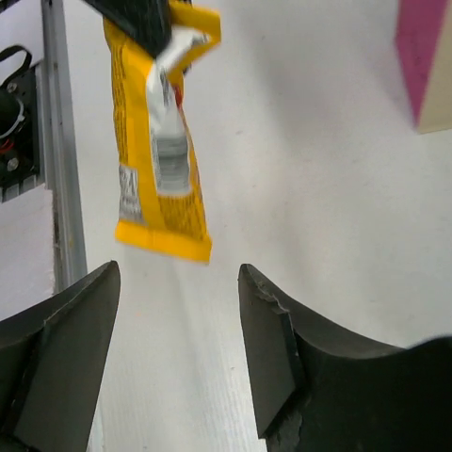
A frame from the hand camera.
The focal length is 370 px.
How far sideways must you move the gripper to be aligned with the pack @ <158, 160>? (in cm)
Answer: I need to move sideways to line up with the pack @ <158, 160>, and the move is 1.1 centimeters left.
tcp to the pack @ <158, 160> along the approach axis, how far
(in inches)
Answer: The approach-axis offset between the TCP and the pack @ <158, 160> is 2.3 inches.
